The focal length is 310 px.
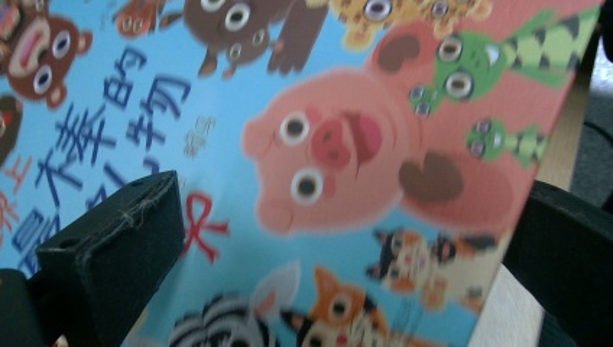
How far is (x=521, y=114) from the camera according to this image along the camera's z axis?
0.270 ft

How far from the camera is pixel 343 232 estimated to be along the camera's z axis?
3.43 inches

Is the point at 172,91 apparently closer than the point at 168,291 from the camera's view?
No

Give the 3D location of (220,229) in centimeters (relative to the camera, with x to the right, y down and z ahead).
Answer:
(-2.7, 1.7, 9.8)

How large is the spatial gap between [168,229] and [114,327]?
0.027 metres

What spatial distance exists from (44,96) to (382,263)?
0.188 metres

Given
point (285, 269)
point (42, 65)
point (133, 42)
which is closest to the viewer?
point (285, 269)

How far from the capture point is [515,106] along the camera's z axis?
83 millimetres

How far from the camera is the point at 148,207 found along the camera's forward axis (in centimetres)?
7.7

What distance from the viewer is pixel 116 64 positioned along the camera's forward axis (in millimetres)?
148

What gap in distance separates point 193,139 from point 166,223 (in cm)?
3.8

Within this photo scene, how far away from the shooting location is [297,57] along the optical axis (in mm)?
106

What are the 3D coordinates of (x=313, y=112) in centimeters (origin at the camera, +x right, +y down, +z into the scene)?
(0.2, -1.9, 9.8)

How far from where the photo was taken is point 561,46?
3.26 inches

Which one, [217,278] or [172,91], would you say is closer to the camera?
[217,278]

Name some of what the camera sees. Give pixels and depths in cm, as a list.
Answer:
- cover (326, 152): 9.4 cm

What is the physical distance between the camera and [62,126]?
15.1cm

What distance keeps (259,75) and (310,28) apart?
2.4 centimetres
